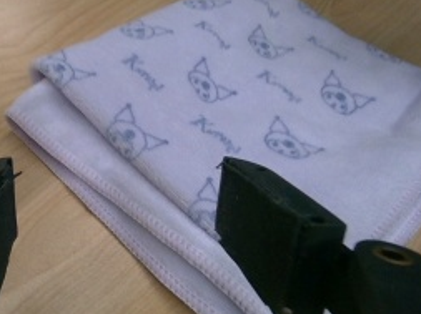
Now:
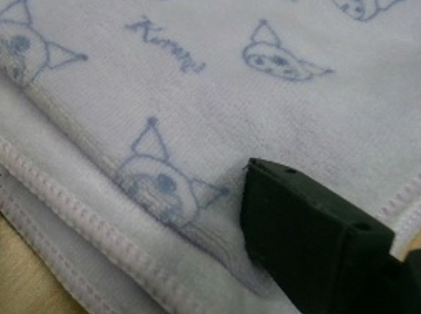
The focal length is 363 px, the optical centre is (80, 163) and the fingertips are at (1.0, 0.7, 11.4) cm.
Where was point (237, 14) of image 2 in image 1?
[259, 112]
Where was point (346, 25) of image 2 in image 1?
[334, 118]
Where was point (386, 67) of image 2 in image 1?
[361, 146]
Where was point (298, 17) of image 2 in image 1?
[301, 113]
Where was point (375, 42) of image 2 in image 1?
[354, 129]
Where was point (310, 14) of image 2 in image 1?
[309, 110]
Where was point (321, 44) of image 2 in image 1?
[317, 131]
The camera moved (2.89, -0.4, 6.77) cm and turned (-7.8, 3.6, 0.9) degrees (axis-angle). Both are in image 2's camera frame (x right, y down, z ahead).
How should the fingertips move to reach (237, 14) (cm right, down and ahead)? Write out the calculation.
Same point in image 1: (259, 112)
Lens distortion: small
With the camera's turn undone = (259, 112) rotated by (7.8, -3.6, -0.9) degrees = (235, 60)
Disparity in y = 60 - 14 = 46 px
Pixels from centre = 60 - 163 = -103 px
Depth = (focal length * move down - pixels from centre * move ahead) / disparity = (363 * (-0.4) - (-103) * 6.77) / 46 = (-145.2 - (-697.31)) / 46 = 552.11 / 46 = 12.0 cm
Right of the camera = (x - centre x) * depth / focal length = (237 - 80) * 12.0 / 363 = 5.2 cm
Down from the camera = (y - centre y) * depth / focal length = (14 - 163) * 12.0 / 363 = -4.9 cm
Offset = (right, down, depth) - fingertips = (5.2, -4.9, 12.0) - (1.0, 0.7, 11.4) = (4.2, -5.6, 0.6) cm
Would closing now pinch that exact spot? no
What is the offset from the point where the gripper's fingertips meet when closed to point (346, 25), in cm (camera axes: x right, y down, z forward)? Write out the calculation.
Same point in image 1: (334, 118)
Lens distortion: small
With the camera's turn undone = (334, 118) rotated by (7.8, -3.6, -0.9) degrees = (306, 66)
Disparity in y = 66 - 25 = 41 px
Pixels from centre = 66 - 163 = -97 px
Depth = (focal length * move down - pixels from centre * move ahead) / disparity = (363 * (-0.4) - (-97) * 6.77) / 41 = (-145.2 - (-656.69)) / 41 = 511.49 / 41 = 12.5 cm
Right of the camera = (x - centre x) * depth / focal length = (346 - 80) * 12.5 / 363 = 9.2 cm
Down from the camera = (y - centre y) * depth / focal length = (25 - 163) * 12.5 / 363 = -4.8 cm
Offset = (right, down, depth) - fingertips = (9.2, -4.8, 12.5) - (1.0, 0.7, 11.4) = (8.2, -5.5, 1.1) cm
Would closing now pinch that exact spot? no
